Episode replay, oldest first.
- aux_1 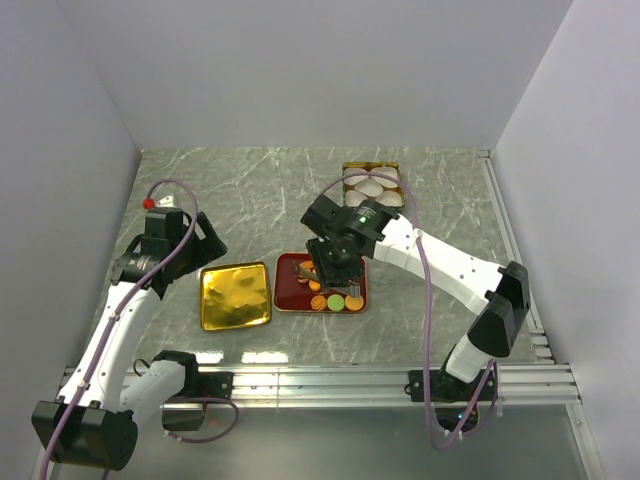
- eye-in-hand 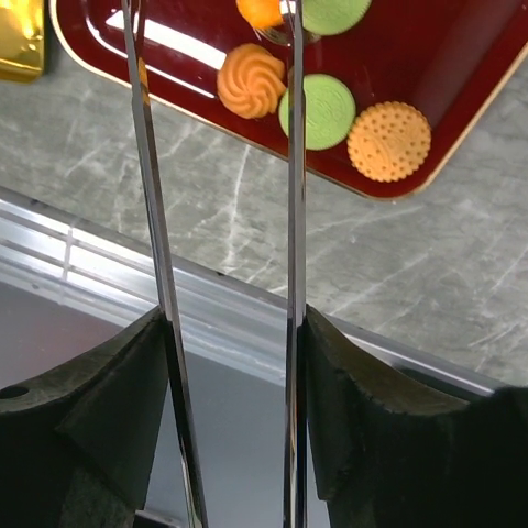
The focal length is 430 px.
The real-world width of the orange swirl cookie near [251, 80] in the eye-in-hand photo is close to 38 mm.
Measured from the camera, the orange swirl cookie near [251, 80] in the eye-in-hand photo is 249 mm away.
